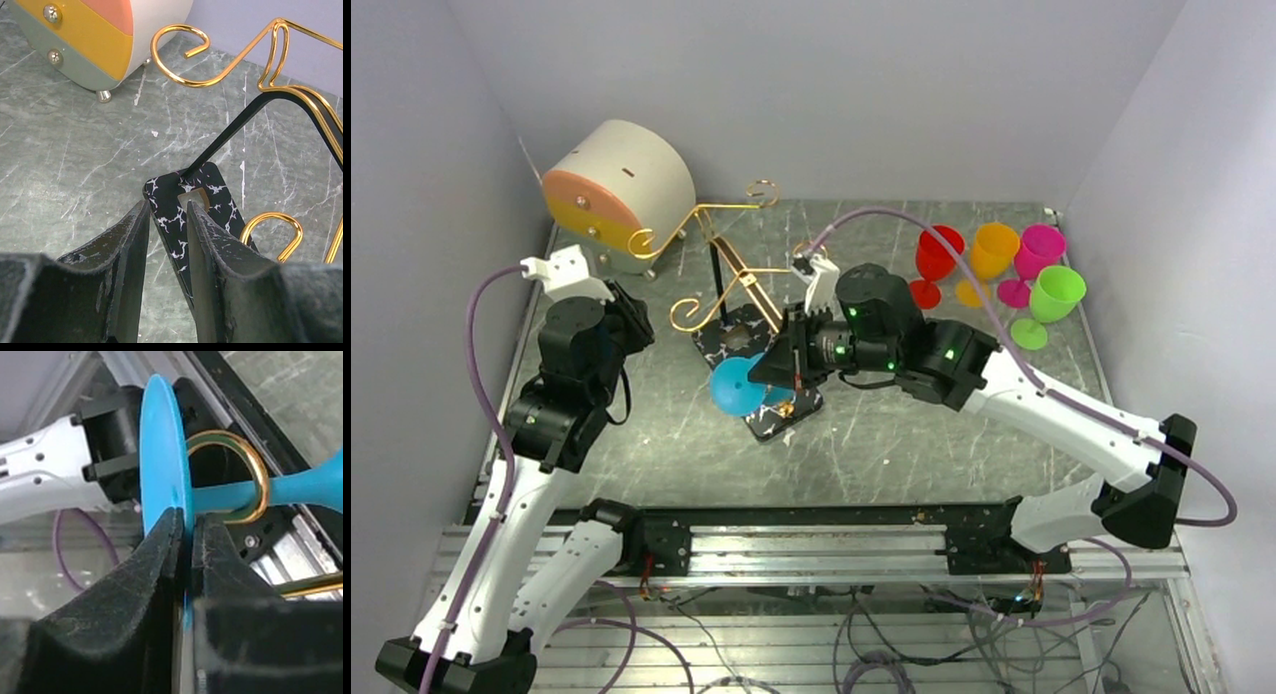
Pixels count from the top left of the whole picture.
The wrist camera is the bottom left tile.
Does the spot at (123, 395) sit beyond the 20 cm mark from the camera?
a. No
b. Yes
b
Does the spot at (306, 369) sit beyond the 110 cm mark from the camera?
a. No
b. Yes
a
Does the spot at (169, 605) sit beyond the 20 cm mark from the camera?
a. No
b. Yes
a
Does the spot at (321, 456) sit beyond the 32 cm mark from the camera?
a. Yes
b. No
a
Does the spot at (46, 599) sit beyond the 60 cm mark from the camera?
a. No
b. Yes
b
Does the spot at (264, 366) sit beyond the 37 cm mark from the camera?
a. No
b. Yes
b
